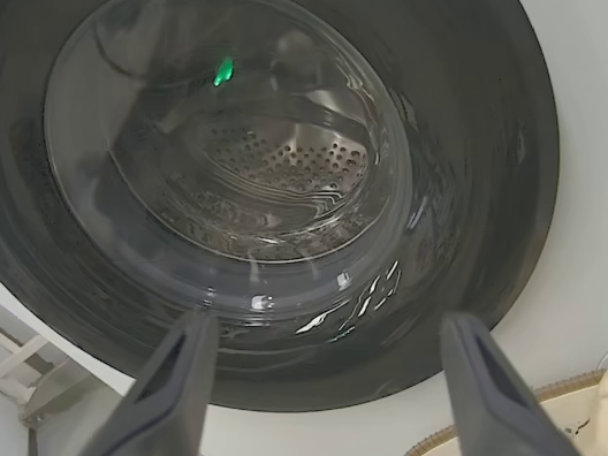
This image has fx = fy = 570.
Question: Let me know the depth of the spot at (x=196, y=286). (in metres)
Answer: about 0.527 metres

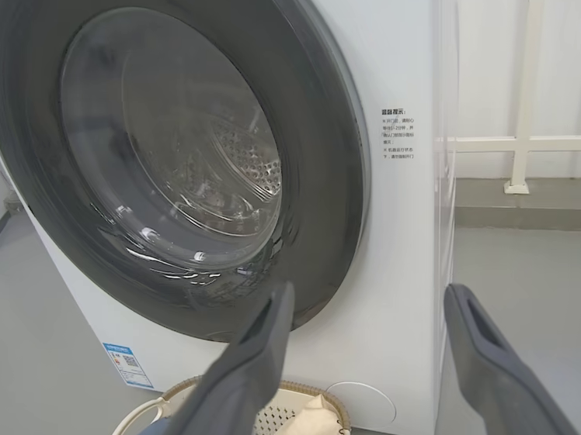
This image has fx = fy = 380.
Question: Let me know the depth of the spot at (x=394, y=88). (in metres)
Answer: about 0.314 metres

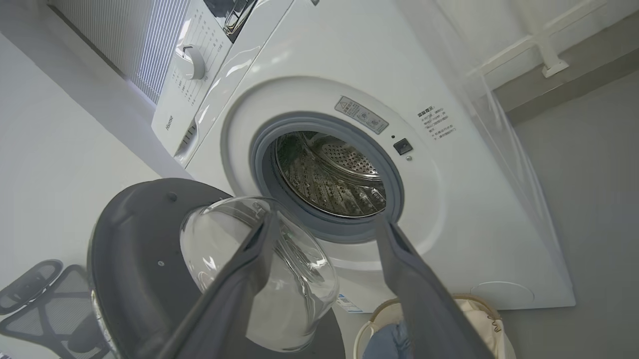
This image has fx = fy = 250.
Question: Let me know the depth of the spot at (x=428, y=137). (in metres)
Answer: about 0.320 metres

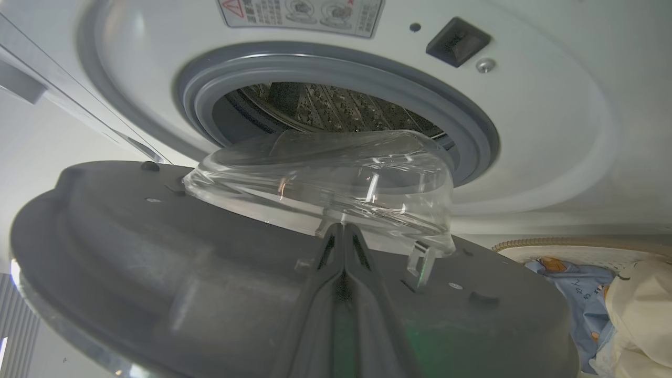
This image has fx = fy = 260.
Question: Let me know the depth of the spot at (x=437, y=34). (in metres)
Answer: about 0.120 metres

